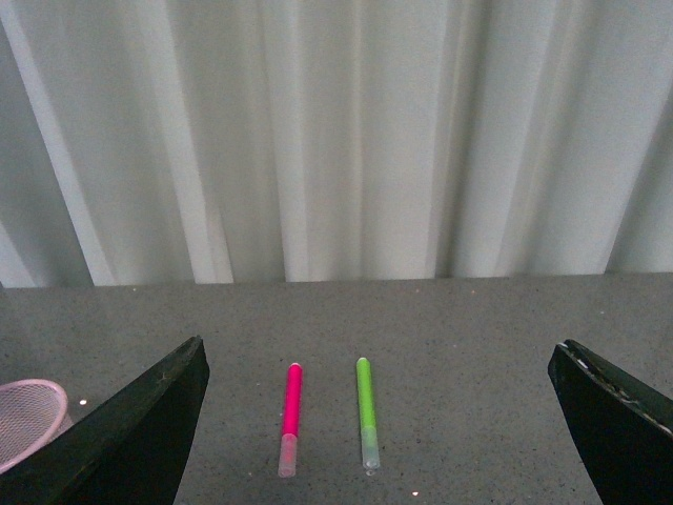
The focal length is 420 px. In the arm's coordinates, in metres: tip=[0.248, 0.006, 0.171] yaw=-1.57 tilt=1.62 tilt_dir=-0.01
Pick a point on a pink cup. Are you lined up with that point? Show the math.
Pink cup: pixel (26, 416)
Where the gripper would land if it went straight down: below the picture
Gap right in the picture ≈ -0.269 m
Gap up in the picture ≈ 0.165 m
Picture right, in the arm's axes = (cos(yaw), sin(yaw)) = (cos(-1.57), sin(-1.57)) = (0.001, -1.000)
Picture up, in the arm's axes = (-sin(yaw), cos(yaw)) = (1.000, 0.001)
Move = gap right · picture right + gap up · picture up = -0.269 · (0.001, -1.000) + 0.165 · (1.000, 0.001) = (0.165, 0.269) m
Target = tip + move = (0.248, 0.006) + (0.165, 0.269) = (0.413, 0.275) m
Length of the move = √(0.165² + 0.269²) = 0.316 m
Lined up (within 0.02 m)? 0.316 ≥ 0.02, so no
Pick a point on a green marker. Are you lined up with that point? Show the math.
Green marker: pixel (365, 411)
Where the gripper would land if it went straight down: below the picture
Gap right in the picture ≈ 0.013 m
Gap up in the picture ≈ 0.227 m
Picture right, in the arm's axes = (cos(yaw), sin(yaw)) = (cos(-1.57), sin(-1.57)) = (0.001, -1.000)
Picture up, in the arm's axes = (-sin(yaw), cos(yaw)) = (1.000, 0.001)
Move = gap right · picture right + gap up · picture up = 0.013 · (0.001, -1.000) + 0.227 · (1.000, 0.001) = (0.227, -0.013) m
Target = tip + move = (0.248, 0.006) + (0.227, -0.013) = (0.475, -0.007) m
Length of the move = √(0.227² + (-0.013)²) = 0.227 m
Lined up (within 0.02 m)? 0.227 ≥ 0.02, so no
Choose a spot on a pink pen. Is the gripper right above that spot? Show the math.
Pink pen: pixel (291, 418)
Where the gripper would land if it went straight down: below the picture
Gap right in the picture ≈ -0.061 m
Gap up in the picture ≈ 0.221 m
Picture right, in the arm's axes = (cos(yaw), sin(yaw)) = (cos(-1.57), sin(-1.57)) = (0.001, -1.000)
Picture up, in the arm's axes = (-sin(yaw), cos(yaw)) = (1.000, 0.001)
Move = gap right · picture right + gap up · picture up = -0.061 · (0.001, -1.000) + 0.221 · (1.000, 0.001) = (0.221, 0.061) m
Target = tip + move = (0.248, 0.006) + (0.221, 0.061) = (0.469, 0.067) m
Length of the move = √(0.221² + 0.061²) = 0.229 m
Lined up (within 0.02 m)? 0.229 ≥ 0.02, so no
